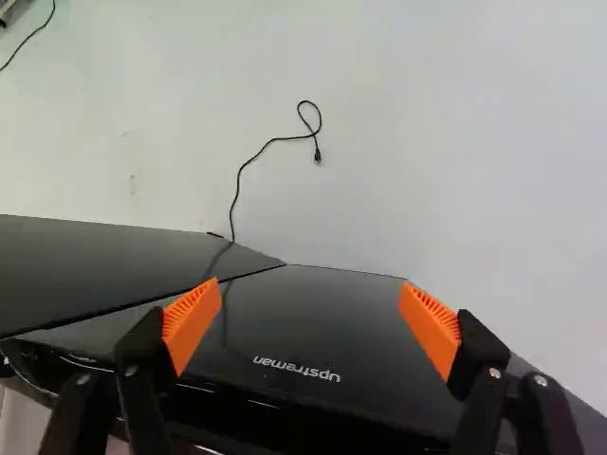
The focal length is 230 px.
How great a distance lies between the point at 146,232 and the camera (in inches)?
25.15

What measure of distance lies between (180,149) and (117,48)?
2.565ft

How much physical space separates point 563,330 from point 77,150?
2.399 m

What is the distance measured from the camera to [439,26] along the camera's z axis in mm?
894

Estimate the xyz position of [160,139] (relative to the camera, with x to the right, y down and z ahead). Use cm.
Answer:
(-76.6, -49.4, 112.7)

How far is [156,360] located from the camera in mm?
110

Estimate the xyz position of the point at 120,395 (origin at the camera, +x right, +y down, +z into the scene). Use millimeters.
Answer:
(-82, 68, 94)

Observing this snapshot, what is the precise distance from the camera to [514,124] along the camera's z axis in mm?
830

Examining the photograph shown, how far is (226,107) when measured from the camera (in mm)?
1063

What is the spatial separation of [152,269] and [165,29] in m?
1.465

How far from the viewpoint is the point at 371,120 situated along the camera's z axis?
931 mm

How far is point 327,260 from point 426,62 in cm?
89.5

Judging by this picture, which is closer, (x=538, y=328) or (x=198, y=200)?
(x=538, y=328)

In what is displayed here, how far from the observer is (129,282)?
0.328 metres

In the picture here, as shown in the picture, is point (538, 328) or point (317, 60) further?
point (317, 60)

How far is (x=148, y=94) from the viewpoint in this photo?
1.155m
